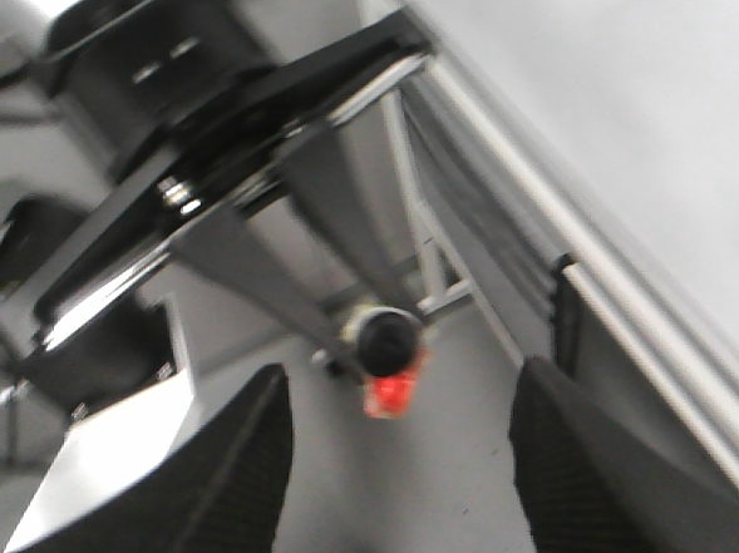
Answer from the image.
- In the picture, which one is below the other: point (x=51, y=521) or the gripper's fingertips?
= point (x=51, y=521)
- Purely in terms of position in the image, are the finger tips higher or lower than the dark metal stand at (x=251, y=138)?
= lower
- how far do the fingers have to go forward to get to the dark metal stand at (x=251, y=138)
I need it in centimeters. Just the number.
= 8.8
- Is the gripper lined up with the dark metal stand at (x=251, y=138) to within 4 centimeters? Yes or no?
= no
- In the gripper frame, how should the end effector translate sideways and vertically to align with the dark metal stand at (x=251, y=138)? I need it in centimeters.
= left 4.7 / up 3.4
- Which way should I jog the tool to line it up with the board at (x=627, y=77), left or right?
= right
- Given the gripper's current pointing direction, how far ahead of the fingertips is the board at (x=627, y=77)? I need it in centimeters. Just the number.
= 22.6
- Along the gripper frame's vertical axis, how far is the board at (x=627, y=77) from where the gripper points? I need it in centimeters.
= up 3.7
